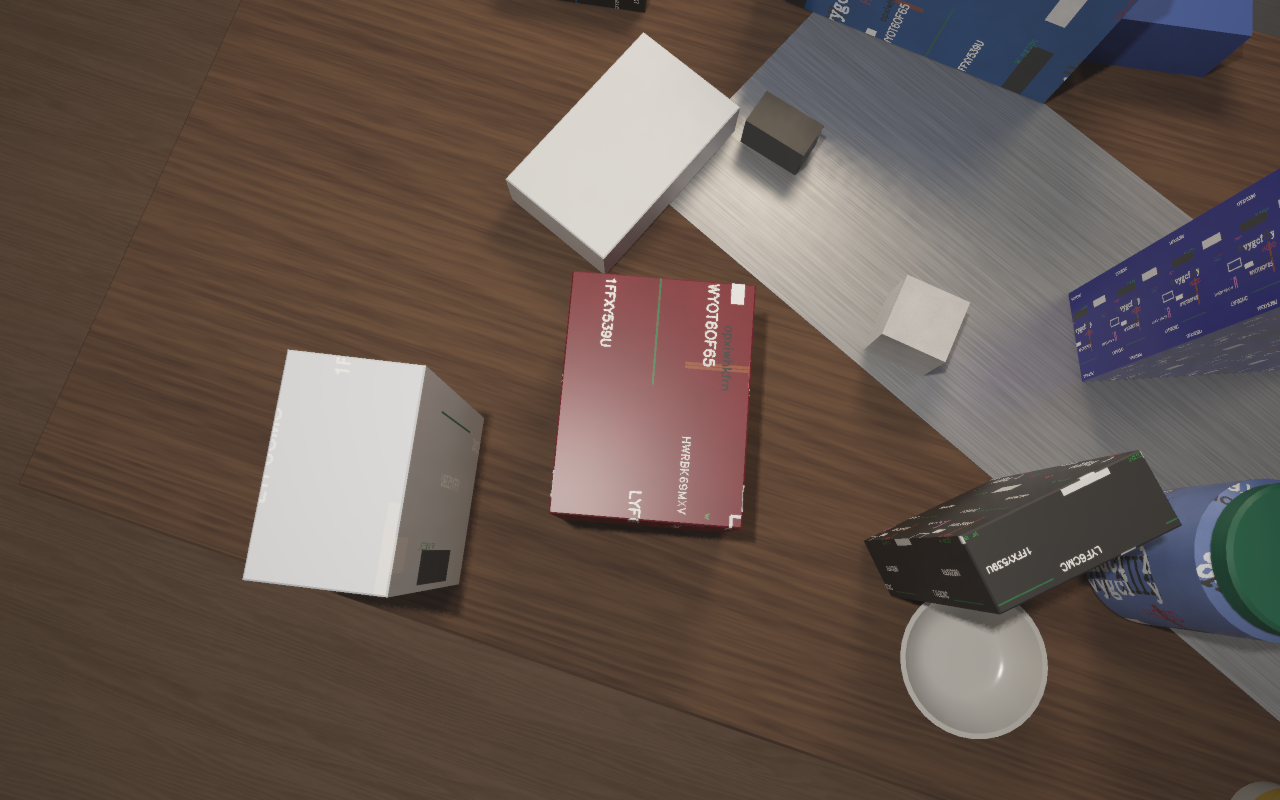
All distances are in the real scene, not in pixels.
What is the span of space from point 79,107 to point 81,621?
2.718ft

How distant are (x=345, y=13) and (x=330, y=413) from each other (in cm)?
34.9

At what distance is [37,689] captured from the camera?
4.040ft

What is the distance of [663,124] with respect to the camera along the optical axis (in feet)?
1.76

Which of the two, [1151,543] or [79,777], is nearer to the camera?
[1151,543]

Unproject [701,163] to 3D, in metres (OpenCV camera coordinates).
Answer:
(0.041, -0.156, 0.558)

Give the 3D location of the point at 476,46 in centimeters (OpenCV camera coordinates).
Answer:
(-11.3, -24.4, 58.3)

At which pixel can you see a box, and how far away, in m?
(623,153), 0.534 m

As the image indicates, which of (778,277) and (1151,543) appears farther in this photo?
(778,277)

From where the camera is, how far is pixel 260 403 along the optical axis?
1.763ft

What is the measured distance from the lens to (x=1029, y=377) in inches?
21.41

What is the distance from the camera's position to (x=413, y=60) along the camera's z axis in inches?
22.85

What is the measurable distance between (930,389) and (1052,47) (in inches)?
8.85

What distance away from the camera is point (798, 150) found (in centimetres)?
53.9

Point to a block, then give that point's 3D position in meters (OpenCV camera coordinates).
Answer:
(781, 132), at (0.091, -0.171, 0.542)

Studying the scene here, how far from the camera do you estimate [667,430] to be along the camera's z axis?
448 millimetres

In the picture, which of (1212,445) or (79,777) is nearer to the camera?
(1212,445)

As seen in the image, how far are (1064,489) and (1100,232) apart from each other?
26.9 cm

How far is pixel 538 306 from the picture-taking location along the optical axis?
55.0cm
